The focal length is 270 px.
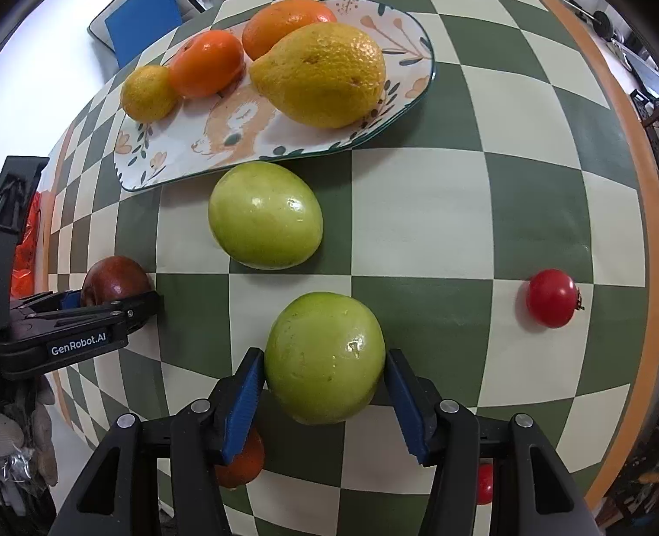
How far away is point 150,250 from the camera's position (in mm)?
188

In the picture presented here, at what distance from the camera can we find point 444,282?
132mm

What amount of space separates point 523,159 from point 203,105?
236mm

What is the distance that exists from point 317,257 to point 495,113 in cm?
14.9

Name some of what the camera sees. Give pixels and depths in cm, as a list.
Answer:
- cherry tomato (551, 303): 9.8 cm
- plate (175, 164): 17.0 cm
- apple (114, 279): 14.4 cm
- orange fruit (244, 463): 12.0 cm

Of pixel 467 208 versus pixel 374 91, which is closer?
pixel 374 91

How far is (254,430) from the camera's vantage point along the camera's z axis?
0.144 meters

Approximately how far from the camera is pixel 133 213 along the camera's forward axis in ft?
0.650

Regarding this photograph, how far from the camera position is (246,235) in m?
0.112

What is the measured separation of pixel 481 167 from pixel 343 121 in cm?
8.2

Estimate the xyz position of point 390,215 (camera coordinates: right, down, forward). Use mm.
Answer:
(33, -29, 141)

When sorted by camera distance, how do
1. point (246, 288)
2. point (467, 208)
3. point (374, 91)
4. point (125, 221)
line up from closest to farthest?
1. point (374, 91)
2. point (467, 208)
3. point (246, 288)
4. point (125, 221)

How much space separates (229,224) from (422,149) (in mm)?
112

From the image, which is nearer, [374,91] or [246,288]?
[374,91]

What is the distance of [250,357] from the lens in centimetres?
10.5

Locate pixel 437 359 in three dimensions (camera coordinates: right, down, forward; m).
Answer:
(0.060, 0.049, 0.131)

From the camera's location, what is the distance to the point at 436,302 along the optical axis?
13.3 cm

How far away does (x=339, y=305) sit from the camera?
103 mm
